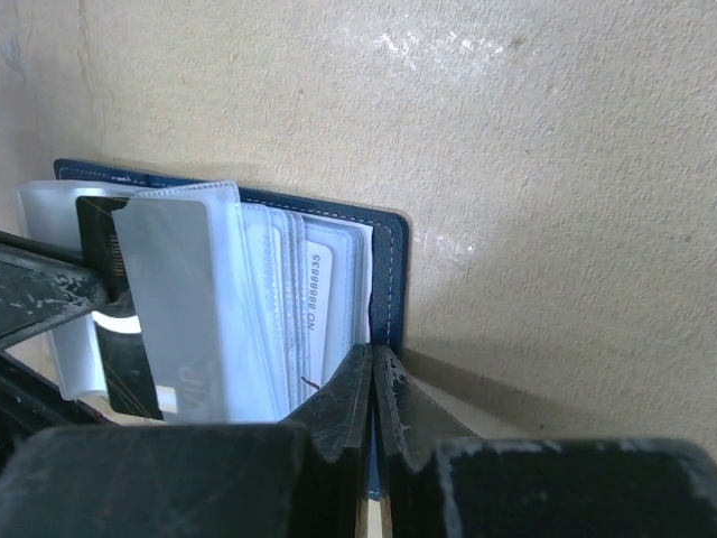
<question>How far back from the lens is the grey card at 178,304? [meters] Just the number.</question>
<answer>0.169</answer>
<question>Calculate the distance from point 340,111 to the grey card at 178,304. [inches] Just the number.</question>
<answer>3.4</answer>
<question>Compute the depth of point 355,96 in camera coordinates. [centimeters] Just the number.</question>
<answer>13.1</answer>
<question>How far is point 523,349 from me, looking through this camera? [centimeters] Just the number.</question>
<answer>12.8</answer>
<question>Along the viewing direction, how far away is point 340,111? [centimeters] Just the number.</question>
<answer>13.5</answer>
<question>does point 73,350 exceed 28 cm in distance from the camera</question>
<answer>No.</answer>
